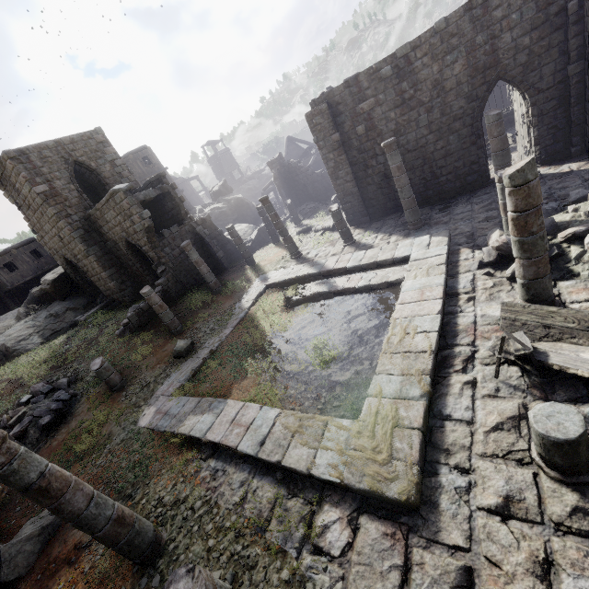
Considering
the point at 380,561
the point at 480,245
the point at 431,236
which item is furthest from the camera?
the point at 431,236

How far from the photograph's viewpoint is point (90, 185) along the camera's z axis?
24.0 metres

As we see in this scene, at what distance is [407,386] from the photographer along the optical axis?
627cm

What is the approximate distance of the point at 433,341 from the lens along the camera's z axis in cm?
689

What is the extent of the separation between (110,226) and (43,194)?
407 centimetres

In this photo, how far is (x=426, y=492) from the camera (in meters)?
4.82

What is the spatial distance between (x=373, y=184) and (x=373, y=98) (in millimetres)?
3939

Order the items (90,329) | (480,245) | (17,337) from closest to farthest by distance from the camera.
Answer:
(480,245) → (90,329) → (17,337)

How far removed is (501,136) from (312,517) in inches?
503

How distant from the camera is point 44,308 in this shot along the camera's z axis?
2281 centimetres

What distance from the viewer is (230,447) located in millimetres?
7035

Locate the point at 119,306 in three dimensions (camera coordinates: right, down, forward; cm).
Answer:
(-1224, 87, 2056)

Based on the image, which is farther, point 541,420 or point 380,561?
point 380,561

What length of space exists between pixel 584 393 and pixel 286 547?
5.63 metres

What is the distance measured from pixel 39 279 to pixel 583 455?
1597 inches

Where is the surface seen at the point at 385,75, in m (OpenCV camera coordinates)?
(3.99, -9.67, 12.97)

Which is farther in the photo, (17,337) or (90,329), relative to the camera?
(17,337)

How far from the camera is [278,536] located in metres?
5.27

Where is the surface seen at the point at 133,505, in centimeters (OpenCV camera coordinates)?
(-392, 515, 719)

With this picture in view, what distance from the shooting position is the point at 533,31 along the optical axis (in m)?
10.6

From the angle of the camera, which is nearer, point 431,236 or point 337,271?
point 431,236

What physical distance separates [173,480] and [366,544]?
16.6ft

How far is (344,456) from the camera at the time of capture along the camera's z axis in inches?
219
